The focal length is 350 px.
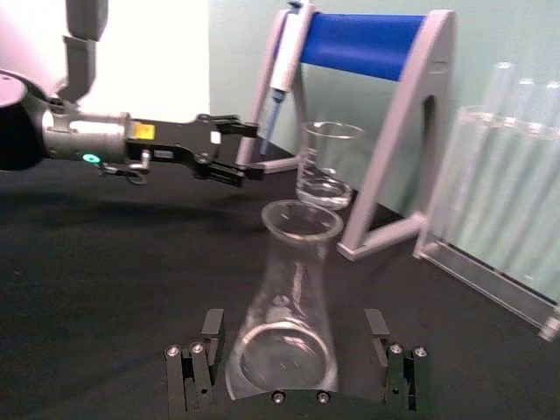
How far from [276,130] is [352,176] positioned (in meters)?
0.249

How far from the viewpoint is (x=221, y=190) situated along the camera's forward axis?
55.6cm

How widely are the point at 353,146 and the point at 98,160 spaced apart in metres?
0.327

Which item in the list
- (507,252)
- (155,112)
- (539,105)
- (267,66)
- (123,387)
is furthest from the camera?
(155,112)

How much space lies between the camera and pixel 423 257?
428 mm

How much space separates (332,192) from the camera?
0.522 metres

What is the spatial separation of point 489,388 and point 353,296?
136mm

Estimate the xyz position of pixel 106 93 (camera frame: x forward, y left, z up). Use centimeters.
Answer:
(92.4, 46.3, 31.6)

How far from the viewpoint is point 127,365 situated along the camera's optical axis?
26.4 centimetres

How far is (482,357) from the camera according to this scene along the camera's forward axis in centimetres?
29.9

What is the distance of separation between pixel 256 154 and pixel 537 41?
0.452 meters

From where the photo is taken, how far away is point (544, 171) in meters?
0.349

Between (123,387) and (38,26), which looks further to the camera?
(38,26)

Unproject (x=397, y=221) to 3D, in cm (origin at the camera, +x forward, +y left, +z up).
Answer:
(51.4, -17.9, -1.7)

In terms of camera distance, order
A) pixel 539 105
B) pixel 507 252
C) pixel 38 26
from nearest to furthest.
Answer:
pixel 539 105 < pixel 507 252 < pixel 38 26

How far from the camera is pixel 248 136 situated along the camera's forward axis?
43.0 cm

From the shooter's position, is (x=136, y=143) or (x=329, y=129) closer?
(x=136, y=143)

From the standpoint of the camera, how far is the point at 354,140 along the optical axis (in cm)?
48.4

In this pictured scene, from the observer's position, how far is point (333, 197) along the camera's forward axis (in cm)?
52.4

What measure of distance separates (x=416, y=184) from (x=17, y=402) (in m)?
0.495

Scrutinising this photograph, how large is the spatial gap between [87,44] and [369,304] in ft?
1.134

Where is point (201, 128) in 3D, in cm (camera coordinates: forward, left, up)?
(38.9, 8.6, 9.3)

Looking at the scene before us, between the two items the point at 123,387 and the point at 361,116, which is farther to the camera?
the point at 361,116
